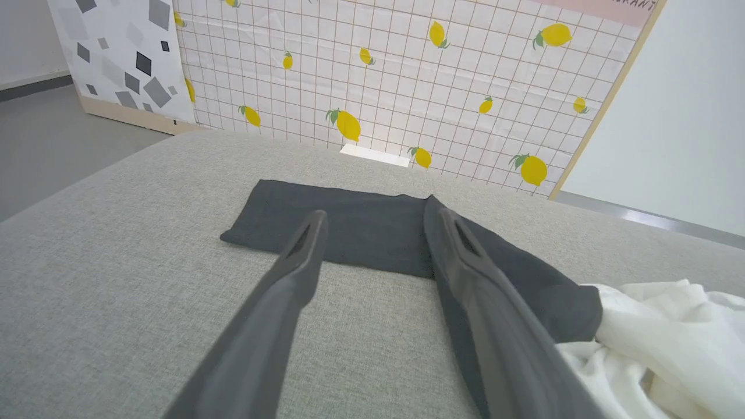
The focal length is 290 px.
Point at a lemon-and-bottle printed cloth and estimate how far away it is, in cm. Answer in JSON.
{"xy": [461, 85], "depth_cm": 80.0}
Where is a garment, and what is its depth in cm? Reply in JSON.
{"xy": [376, 222], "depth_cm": 29.5}
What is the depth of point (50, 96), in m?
1.254
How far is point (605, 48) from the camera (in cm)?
67.9
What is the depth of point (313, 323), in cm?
20.0
